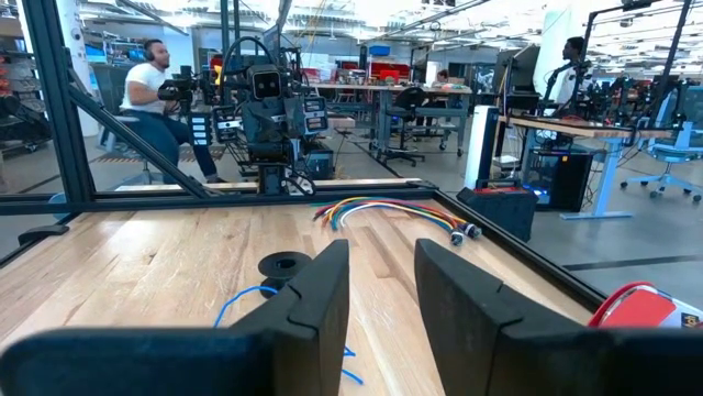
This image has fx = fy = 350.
How far off is the small black spool at [281, 264] from the hand's fingertips, in cm? Number only.
=> 34.9
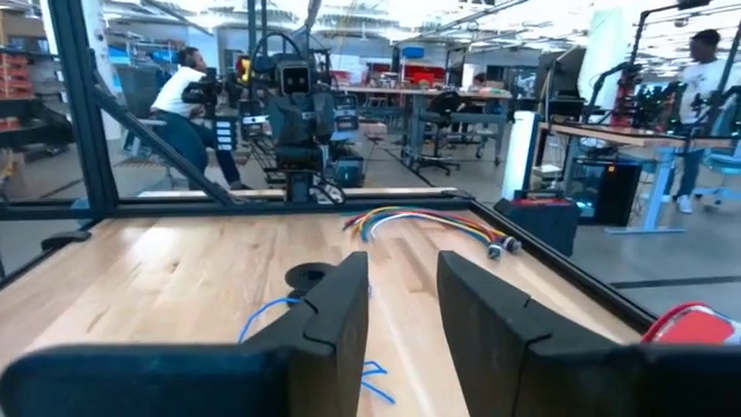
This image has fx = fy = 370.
How far off is the black disc at [305, 276] from the hand's fingertips, in cm? Number only.
=> 34.5
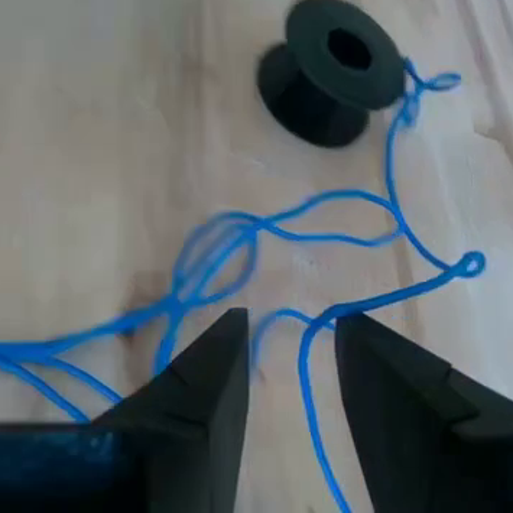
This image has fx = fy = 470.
How far off is the small black spool at [331, 72] from the hand's fingertips, in cm? Number only.
=> 14.2
